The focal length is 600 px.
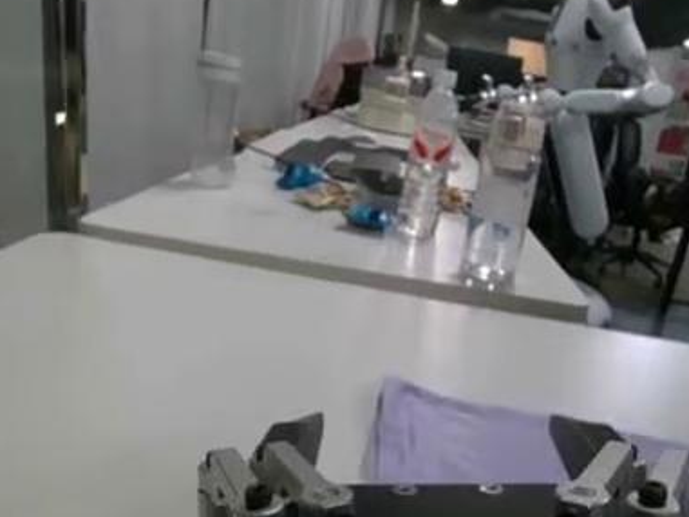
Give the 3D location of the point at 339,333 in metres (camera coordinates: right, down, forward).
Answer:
(-0.003, 0.065, 0.514)

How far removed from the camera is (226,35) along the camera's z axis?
3366 millimetres

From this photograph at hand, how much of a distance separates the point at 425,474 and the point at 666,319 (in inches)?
128.51

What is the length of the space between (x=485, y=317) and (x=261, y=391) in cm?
27.3

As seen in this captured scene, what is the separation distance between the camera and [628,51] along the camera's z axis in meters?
1.944

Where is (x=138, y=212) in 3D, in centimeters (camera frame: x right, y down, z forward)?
(-25.5, -5.6, 77.3)

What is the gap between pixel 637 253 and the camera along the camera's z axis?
12.507ft

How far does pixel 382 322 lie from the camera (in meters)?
0.546

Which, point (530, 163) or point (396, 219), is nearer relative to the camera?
point (530, 163)

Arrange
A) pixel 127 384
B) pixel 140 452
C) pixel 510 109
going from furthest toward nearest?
pixel 510 109, pixel 127 384, pixel 140 452

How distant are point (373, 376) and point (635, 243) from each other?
3.956 meters

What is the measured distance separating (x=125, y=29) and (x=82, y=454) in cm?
231.8

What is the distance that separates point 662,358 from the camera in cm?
55.6

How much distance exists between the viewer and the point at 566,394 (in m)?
0.459

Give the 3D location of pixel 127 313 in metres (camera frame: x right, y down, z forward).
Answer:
(-0.173, 0.045, 0.494)

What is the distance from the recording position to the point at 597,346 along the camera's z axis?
56.3 centimetres

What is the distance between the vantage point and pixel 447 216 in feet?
3.309

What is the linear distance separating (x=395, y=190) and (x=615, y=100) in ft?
4.147

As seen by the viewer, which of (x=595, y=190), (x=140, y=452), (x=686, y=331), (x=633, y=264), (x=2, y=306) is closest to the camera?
(x=140, y=452)

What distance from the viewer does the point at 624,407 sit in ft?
1.484

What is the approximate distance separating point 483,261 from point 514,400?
0.281 metres

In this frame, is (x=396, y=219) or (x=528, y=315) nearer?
(x=528, y=315)

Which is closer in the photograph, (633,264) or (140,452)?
(140,452)
